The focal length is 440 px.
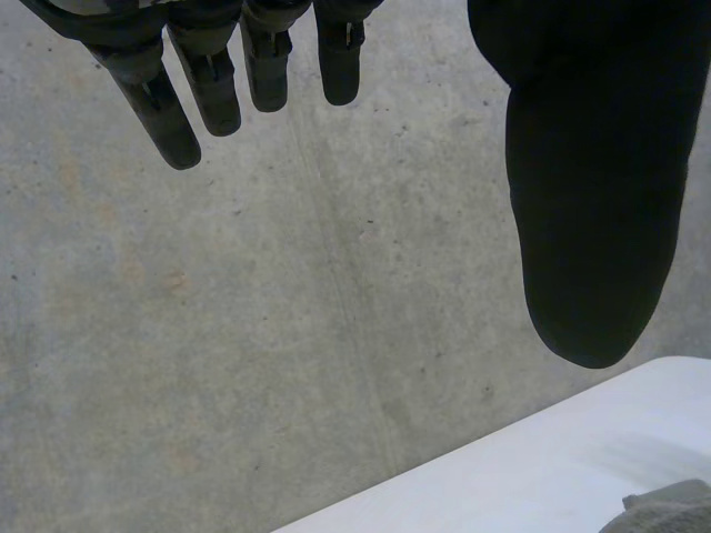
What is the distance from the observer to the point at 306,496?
686 mm

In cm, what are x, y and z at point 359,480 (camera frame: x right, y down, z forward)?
(0.5, 34.5, 71.3)

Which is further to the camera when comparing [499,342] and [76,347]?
[499,342]

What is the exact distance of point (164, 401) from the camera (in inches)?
24.89

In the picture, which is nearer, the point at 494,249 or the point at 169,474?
the point at 169,474

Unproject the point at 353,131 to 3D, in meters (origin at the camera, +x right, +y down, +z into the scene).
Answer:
(-0.005, -0.237, 0.744)

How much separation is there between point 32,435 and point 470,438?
0.67 meters

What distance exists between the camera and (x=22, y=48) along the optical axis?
0.60m

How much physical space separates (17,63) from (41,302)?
332mm

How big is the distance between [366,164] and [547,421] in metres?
0.56

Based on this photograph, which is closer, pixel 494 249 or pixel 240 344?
pixel 240 344

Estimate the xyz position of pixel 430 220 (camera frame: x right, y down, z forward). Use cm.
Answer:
(13.2, -8.9, 78.0)

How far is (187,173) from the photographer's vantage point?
65.9 centimetres

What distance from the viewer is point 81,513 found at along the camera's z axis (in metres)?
0.59

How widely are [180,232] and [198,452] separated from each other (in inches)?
12.92

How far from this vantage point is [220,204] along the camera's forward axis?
0.67 metres

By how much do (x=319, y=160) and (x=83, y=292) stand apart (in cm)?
40.3

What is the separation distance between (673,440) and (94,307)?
85.7 centimetres

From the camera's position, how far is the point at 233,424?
660 mm

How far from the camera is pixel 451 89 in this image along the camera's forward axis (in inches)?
31.78

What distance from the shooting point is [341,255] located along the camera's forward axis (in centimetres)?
72.7
